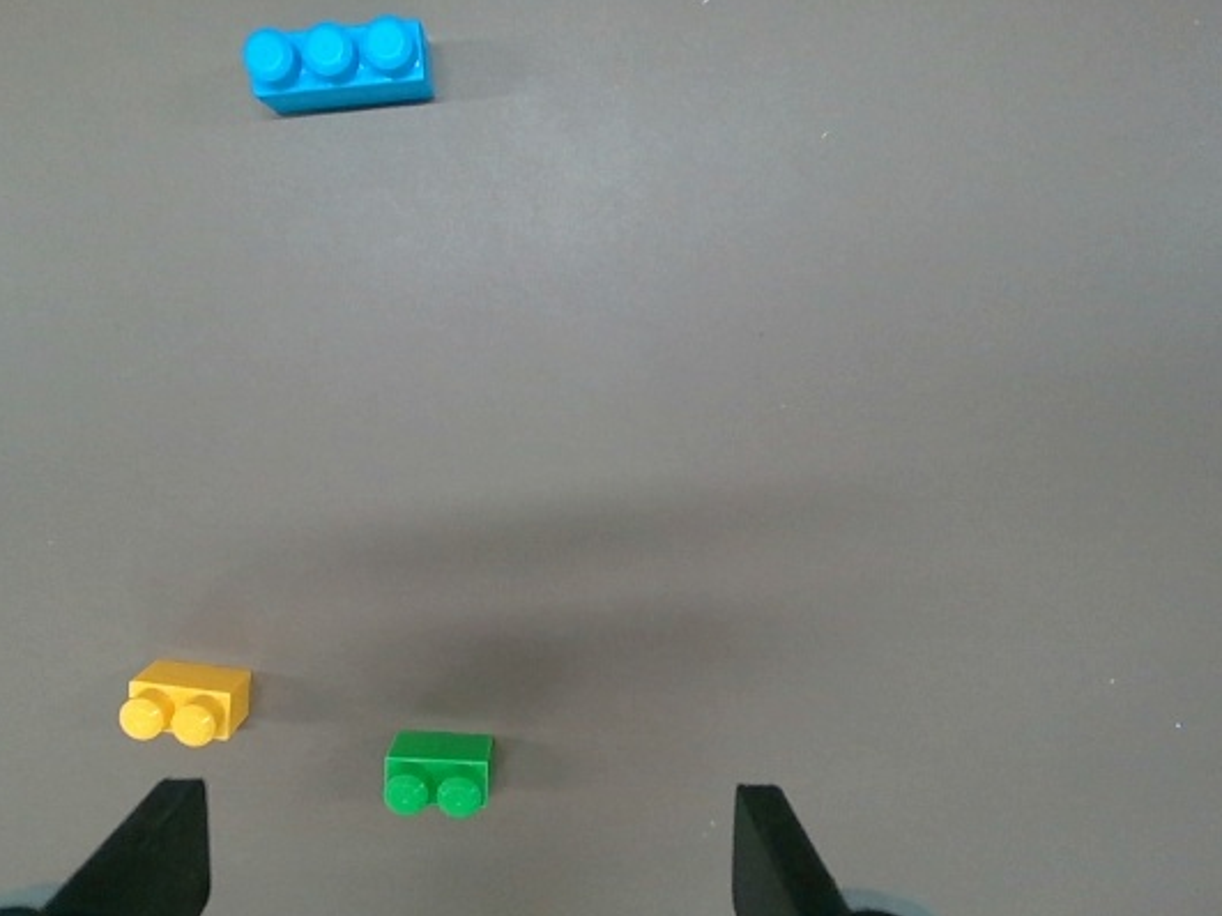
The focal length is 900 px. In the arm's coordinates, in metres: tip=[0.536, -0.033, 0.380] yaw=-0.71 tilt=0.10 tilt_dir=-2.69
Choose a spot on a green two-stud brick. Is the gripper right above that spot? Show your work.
Green two-stud brick: pixel (443, 772)
Where the gripper would land: (541, 451)
Gap right in the picture ≈ -0.060 m
Gap up in the picture ≈ -0.188 m
Picture right, in the arm's axes = (cos(yaw), sin(yaw)) = (cos(-0.71), sin(-0.71)) = (0.758, -0.652)
Picture up, in the arm's axes = (-sin(yaw), cos(yaw)) = (0.652, 0.758)
Move = gap right · picture right + gap up · picture up = -0.060 · (0.758, -0.652) + (-0.188) · (0.652, 0.758) = (-0.168, -0.103) m
Target = tip + move = (0.536, -0.033) + (-0.168, -0.103) = (0.368, -0.136) m
Length of the move = √((-0.168)² + (-0.103)²) = 0.197 m
Lined up (within 0.02 m)? 0.197 ≥ 0.02, so no
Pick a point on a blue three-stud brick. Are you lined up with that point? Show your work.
Blue three-stud brick: pixel (339, 67)
Where the gripper would land: (541, 451)
Gap right in the picture ≈ -0.102 m
Gap up in the picture ≈ 0.213 m
Picture right, in the arm's axes = (cos(yaw), sin(yaw)) = (cos(-0.71), sin(-0.71)) = (0.758, -0.652)
Picture up, in the arm's axes = (-sin(yaw), cos(yaw)) = (0.652, 0.758)
Move = gap right · picture right + gap up · picture up = -0.102 · (0.758, -0.652) + 0.213 · (0.652, 0.758) = (0.062, 0.228) m
Target = tip + move = (0.536, -0.033) + (0.062, 0.228) = (0.598, 0.195) m
Length of the move = √(0.062² + 0.228²) = 0.236 m
Lined up (within 0.02 m)? 0.236 ≥ 0.02, so no
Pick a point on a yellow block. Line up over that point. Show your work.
Yellow block: pixel (194, 703)
Where the gripper would land: (541, 451)
Gap right in the picture ≈ -0.208 m
Gap up in the picture ≈ -0.142 m
Picture right, in the arm's axes = (cos(yaw), sin(yaw)) = (cos(-0.71), sin(-0.71)) = (0.758, -0.652)
Picture up, in the arm's axes = (-sin(yaw), cos(yaw)) = (0.652, 0.758)
Move = gap right · picture right + gap up · picture up = -0.208 · (0.758, -0.652) + (-0.142) · (0.652, 0.758) = (-0.250, 0.028) m
Target = tip + move = (0.536, -0.033) + (-0.250, 0.028) = (0.286, -0.005) m
Length of the move = √((-0.250)² + 0.028²) = 0.252 m
Already lined up (within 0.02 m)? 0.252 ≥ 0.02, so no
